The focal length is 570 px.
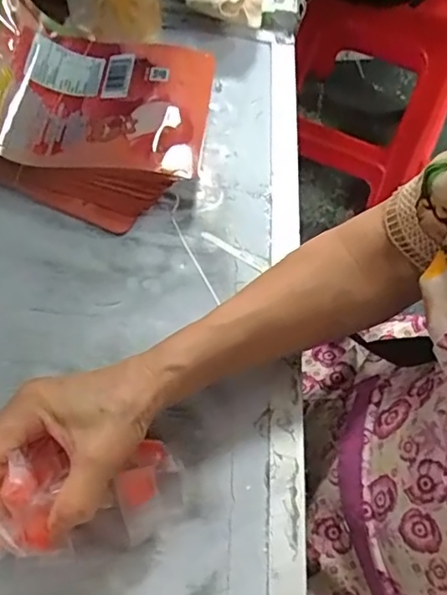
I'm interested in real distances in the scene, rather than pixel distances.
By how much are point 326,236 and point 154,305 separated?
0.486 feet

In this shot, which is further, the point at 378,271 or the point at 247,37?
the point at 247,37

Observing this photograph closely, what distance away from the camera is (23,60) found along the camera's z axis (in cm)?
49.4

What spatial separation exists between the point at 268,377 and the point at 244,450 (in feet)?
0.191

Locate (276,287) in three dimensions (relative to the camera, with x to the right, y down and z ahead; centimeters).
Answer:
(3.6, -0.6, 39.2)

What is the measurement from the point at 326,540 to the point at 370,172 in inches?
36.44

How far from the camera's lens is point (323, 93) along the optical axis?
4.913 feet

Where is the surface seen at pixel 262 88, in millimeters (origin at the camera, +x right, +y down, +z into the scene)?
(39, -214, 586)

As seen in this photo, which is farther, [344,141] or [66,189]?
[344,141]

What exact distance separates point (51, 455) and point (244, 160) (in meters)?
0.325

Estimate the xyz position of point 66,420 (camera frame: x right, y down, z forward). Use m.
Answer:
(-0.092, 0.072, 0.327)

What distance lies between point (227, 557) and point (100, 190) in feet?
1.003

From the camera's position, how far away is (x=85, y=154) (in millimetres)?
476

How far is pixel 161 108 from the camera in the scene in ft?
1.649

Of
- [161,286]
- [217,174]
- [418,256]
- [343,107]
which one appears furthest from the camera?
[343,107]

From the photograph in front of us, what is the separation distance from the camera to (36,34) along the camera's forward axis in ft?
1.674

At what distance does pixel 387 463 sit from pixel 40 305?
0.942 feet

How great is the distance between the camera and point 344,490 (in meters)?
0.409

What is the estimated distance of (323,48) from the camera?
1.377 meters

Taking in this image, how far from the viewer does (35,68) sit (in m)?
0.499

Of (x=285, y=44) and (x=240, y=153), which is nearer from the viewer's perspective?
(x=240, y=153)

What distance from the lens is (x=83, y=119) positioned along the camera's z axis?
49.6 centimetres

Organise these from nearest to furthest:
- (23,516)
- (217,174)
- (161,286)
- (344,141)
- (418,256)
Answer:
(23,516)
(418,256)
(161,286)
(217,174)
(344,141)
